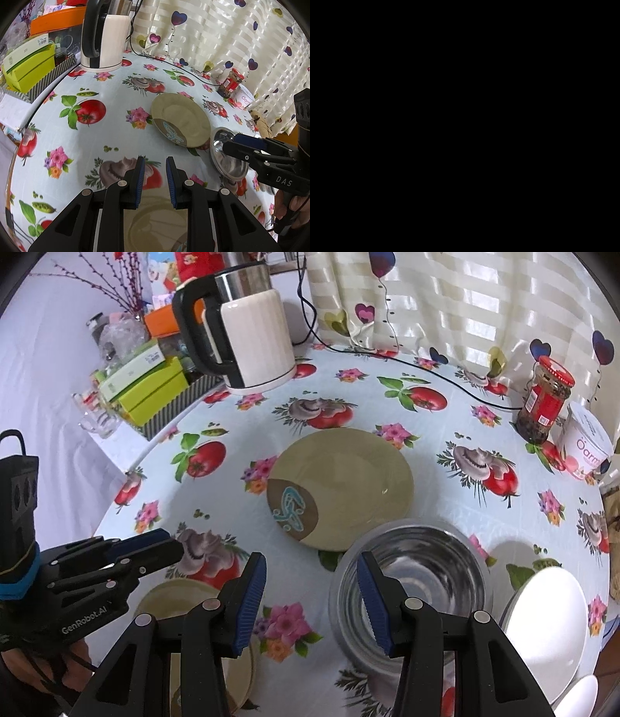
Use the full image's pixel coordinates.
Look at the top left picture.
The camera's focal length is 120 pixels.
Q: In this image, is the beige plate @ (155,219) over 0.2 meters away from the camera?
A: Nope
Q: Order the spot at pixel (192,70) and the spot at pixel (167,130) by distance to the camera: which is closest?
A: Going with the spot at pixel (167,130).
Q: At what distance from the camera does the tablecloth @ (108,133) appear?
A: Roughly 0.203 meters from the viewpoint.
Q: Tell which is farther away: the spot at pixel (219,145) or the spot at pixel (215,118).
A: The spot at pixel (215,118) is more distant.
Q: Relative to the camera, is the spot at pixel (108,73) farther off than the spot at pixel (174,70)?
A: Nope
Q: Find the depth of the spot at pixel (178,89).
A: Estimated at 0.349 meters.
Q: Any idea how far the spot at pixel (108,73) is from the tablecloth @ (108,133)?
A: I'd say 0.203 meters.
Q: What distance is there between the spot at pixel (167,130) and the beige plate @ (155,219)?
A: I get 0.157 meters.
